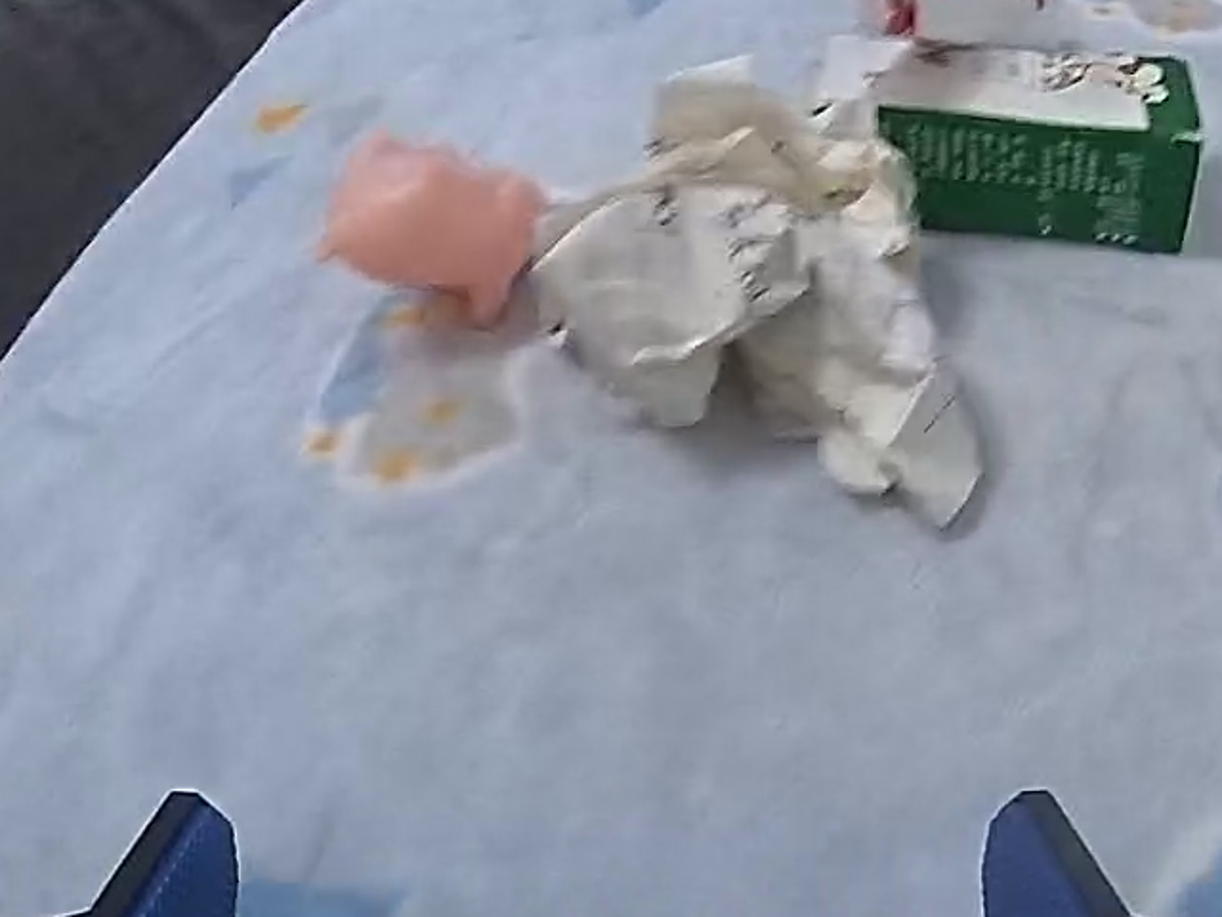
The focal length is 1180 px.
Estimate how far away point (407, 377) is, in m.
0.234
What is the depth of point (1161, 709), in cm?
16.1
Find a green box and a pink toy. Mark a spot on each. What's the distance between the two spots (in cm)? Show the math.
Green box: pixel (1022, 142), depth ~ 20.8 cm
Pink toy: pixel (428, 218), depth ~ 21.6 cm
Gap across the image ~ 11.5 cm
Depth gap = 21.6 - 20.8 = 0.8 cm
Total distance = sqrt(gap across the image**2 + depth gap**2) = sqrt(11.5**2 + 0.8**2) = 11.5 cm
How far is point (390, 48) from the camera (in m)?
0.324
